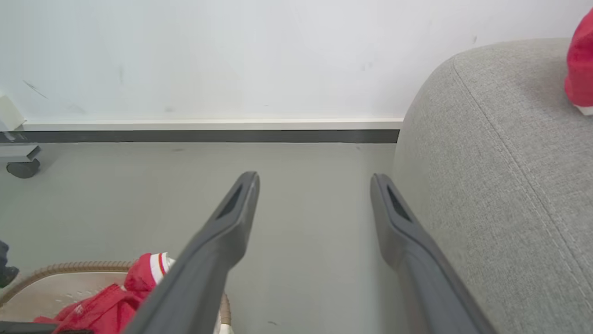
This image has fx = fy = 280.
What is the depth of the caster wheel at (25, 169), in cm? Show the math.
Physical span: about 7.2 cm
Opposite edges: (8, 172), (39, 167)
Span in the image = sqrt((39 - 8)^2 + (172 - 167)^2) = 31 px
Depth = focal length * physical span / span in the image = 280 * 7.2 / 31 = 65.0 cm
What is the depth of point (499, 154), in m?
0.207
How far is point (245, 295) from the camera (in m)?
0.458
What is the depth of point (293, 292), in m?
0.457
